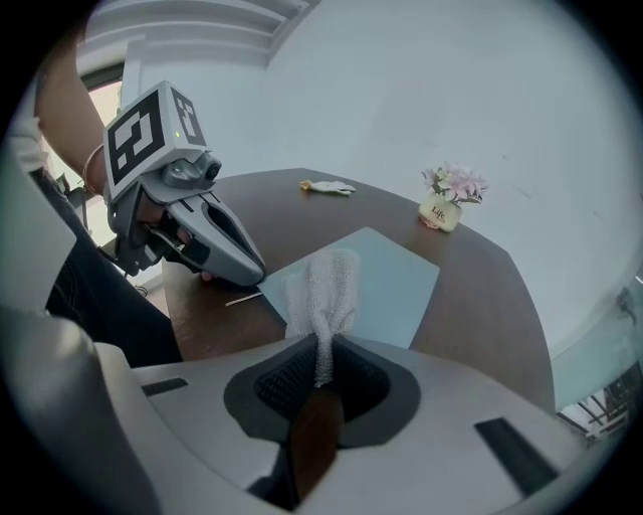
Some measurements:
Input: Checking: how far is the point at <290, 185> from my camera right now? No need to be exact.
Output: Roughly 0.55 metres from the viewpoint.
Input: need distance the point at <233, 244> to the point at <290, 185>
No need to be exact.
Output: It's about 0.50 metres.
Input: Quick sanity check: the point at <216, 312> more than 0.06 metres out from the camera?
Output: Yes
